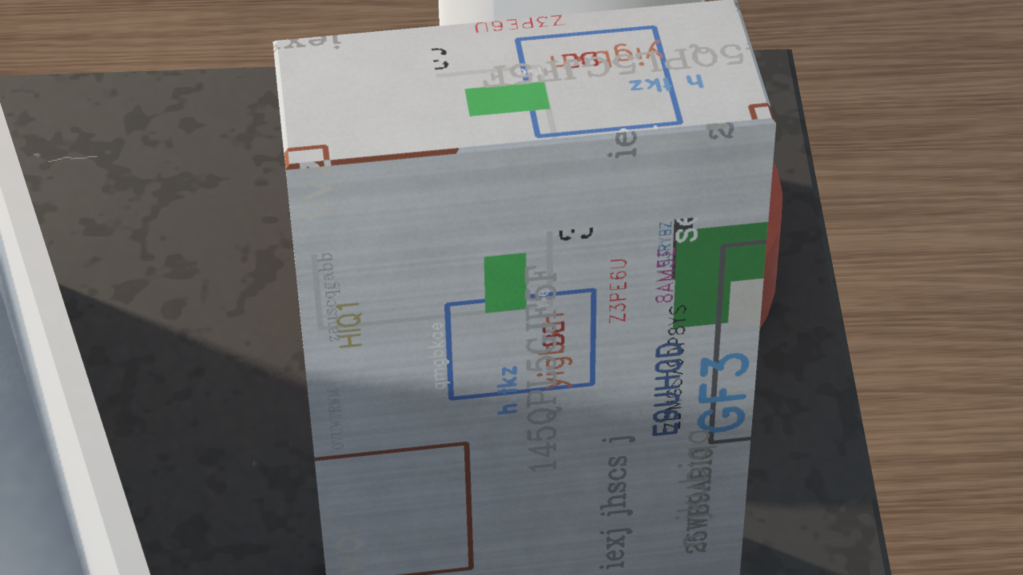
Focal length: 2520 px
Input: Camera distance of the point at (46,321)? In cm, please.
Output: 51.6 cm
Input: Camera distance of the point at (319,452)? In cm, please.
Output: 53.7 cm
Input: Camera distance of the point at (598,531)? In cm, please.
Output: 56.8 cm
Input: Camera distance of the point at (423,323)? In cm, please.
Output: 51.4 cm
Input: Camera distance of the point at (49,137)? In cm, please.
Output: 74.1 cm
